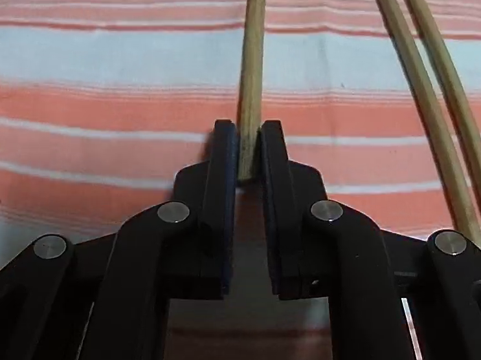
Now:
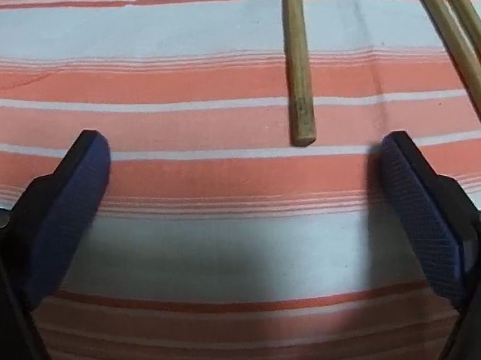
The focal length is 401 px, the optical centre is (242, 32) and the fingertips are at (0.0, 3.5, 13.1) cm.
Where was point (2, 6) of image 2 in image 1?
out of view
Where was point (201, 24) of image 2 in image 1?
[163, 54]
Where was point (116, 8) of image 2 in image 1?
[86, 32]
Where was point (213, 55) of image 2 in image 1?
[170, 87]
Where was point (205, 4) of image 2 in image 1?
[169, 34]
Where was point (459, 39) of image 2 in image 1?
[425, 82]
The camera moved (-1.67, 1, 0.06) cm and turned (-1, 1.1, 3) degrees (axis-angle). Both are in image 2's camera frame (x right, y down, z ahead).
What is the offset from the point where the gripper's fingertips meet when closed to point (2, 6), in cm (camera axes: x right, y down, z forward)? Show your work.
In image 1: out of view, so can't triangulate
Depth by eye ≈ 15.2 cm
Right of the camera ≈ -10.4 cm
Down from the camera ≈ -1.2 cm
Offset = (right, down, depth) − fingertips = (-10.4, -1.2, 15.2) − (0.0, 3.5, 13.1) = (-10.4, -4.7, 2.1) cm
Between the fingers? no
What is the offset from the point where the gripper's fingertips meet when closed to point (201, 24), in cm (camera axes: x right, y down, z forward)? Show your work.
In image 1: (163, 54)
Lens distortion: small
Corrected for the turn = (163, 54) rotated by (1, -1.1, -3) degrees = (156, 51)
Shift in x = 156 − 201 = -45 px
Pixels from centre = 156 − 242 = -86 px
Depth = (focal length × move right − pixels from centre × move ahead) ÷ shift = (401 × (-1.67) − (-86) × 0.06) ÷ (-45) = (-669.67 − (-5.16)) ÷ (-45) = -664.51 ÷ (-45) = 14.8 cm
Right of the camera = (x − centre x) × depth ÷ focal length = (201 − 242) × 14.8 ÷ 401 = -1.5 cm
Down from the camera = (y − centre y) × depth ÷ focal length = (24 − 32) × 14.8 ÷ 401 = -0.3 cm
Offset = (right, down, depth) − fingertips = (-1.5, -0.3, 14.8) − (0.0, 3.5, 13.1) = (-1.5, -3.8, 1.7) cm
Between the fingers? no
